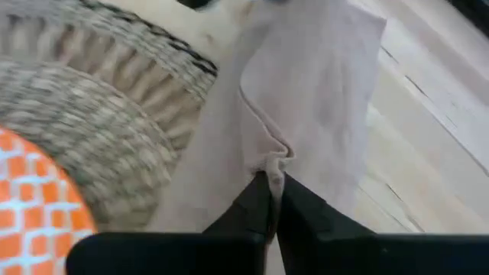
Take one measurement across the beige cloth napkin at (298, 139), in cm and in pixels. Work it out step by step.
Physical size: about 13.2 cm
Endpoints: (208, 97), (361, 169)
Size in the image = sqrt((361 - 208)^2 + (169 - 97)^2) = 169 px
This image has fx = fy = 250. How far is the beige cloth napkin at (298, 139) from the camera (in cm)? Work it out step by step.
Depth = focal length * physical size / size in the image = 250 * 13.2 / 169 = 19.5 cm
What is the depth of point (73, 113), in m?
0.163
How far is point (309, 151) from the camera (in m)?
0.188
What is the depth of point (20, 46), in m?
0.171
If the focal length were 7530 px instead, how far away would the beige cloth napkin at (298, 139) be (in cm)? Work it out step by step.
Depth = focal length * physical size / size in the image = 7530 * 13.2 / 169 = 588.1 cm
